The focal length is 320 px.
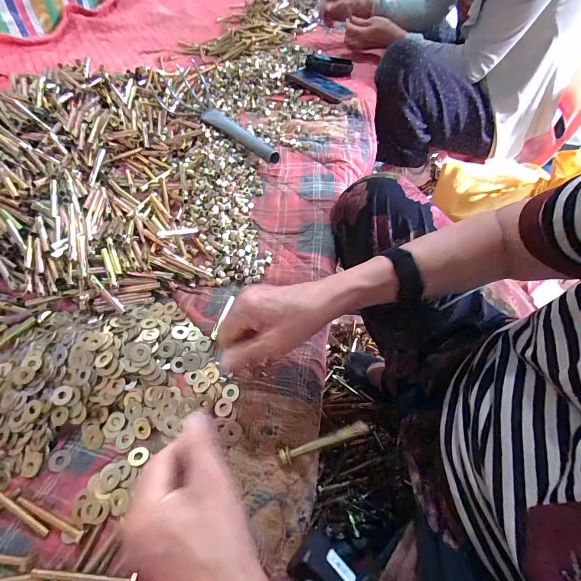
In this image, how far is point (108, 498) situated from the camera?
0.304 metres

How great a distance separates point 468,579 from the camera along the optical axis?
287 millimetres

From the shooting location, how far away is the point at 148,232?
458mm

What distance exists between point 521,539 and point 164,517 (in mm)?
260

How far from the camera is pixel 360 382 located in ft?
2.286

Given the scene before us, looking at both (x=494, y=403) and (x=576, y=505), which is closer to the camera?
(x=576, y=505)

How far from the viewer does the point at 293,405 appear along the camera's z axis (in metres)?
0.345

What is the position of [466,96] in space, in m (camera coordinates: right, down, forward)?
(0.415, -0.459, 0.754)

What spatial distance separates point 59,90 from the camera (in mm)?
602

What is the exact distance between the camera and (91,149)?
1.838ft

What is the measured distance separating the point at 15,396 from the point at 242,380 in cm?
24.4

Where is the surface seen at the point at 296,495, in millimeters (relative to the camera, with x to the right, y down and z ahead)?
(6, 198, 307)

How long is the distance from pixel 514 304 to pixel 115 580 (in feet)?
1.721

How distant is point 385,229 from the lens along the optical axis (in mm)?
424

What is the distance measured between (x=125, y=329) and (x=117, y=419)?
0.098 m

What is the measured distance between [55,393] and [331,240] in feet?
1.261

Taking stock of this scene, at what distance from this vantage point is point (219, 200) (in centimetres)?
50.5

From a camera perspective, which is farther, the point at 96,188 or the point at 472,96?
the point at 472,96

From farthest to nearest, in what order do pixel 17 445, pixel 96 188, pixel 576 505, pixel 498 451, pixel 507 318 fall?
pixel 96 188, pixel 507 318, pixel 17 445, pixel 498 451, pixel 576 505

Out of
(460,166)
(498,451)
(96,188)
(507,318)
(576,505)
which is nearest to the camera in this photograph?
(576,505)

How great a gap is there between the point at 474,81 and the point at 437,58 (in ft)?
0.424

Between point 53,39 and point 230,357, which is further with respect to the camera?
point 53,39

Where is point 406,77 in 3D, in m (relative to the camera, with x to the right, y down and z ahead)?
(0.255, -0.470, 0.706)
